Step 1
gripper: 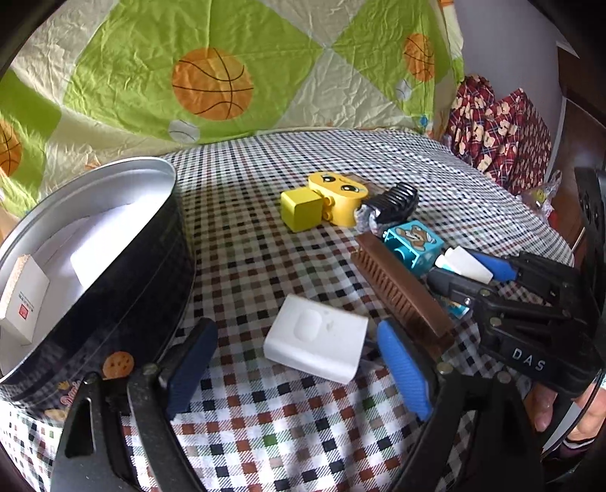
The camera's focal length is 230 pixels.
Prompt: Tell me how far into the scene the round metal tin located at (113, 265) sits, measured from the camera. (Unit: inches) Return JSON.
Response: {"answer_in": 3}

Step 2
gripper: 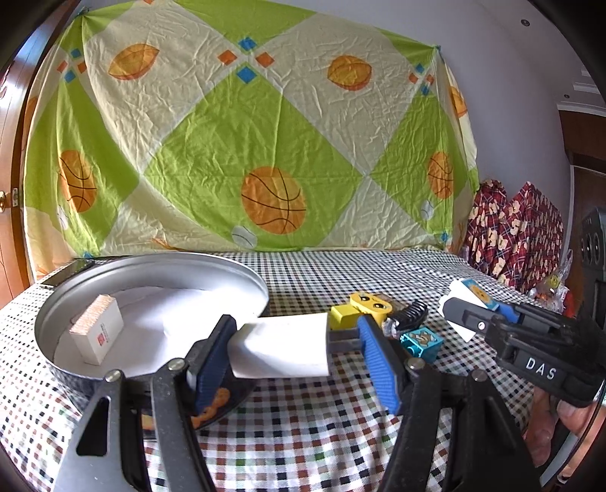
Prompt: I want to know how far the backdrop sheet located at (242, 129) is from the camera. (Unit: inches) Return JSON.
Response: {"answer_in": 17}

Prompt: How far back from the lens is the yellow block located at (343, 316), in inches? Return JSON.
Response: {"answer_in": 10}

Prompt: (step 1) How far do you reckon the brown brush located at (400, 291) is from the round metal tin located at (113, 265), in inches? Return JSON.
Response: {"answer_in": 6}

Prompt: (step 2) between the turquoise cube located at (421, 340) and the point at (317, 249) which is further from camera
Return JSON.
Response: {"answer": "point at (317, 249)"}

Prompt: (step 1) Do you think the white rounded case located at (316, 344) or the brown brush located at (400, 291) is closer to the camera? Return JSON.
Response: {"answer": "white rounded case"}

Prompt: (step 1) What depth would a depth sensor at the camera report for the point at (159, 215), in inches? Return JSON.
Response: {"answer_in": 4}

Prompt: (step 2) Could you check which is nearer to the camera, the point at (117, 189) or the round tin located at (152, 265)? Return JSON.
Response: {"answer": "round tin located at (152, 265)"}

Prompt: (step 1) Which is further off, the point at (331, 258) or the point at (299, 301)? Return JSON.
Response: {"answer": "point at (331, 258)"}

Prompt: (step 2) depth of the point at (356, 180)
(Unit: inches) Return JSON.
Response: {"answer_in": 22}

